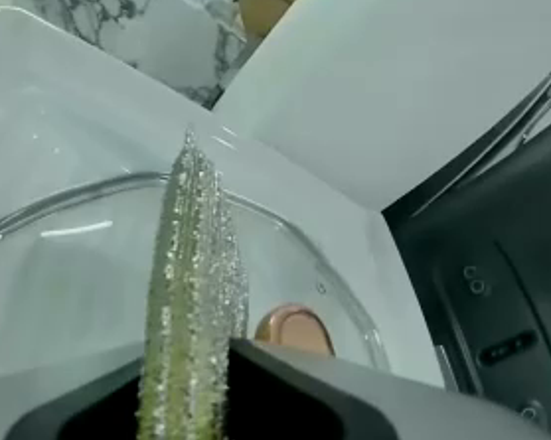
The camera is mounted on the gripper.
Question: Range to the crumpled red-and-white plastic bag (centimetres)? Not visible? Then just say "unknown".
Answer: unknown

Question: Locate the lid and estimate the distance from the camera (centimetres). Not visible? Then just say "unknown".
Answer: 32,273, 11.6 centimetres

Question: 6 centimetres — is the knob closer than that to the camera? Yes or no? Not visible? Then just say "unknown".
Answer: no

Question: Report the depth value at point 340,249. (Unit: centimetres)
Answer: Its depth is about 31.4 centimetres.

Question: What's the depth of point 137,291 in this frame (centimetres)?
Answer: 15.5 centimetres, roughly.

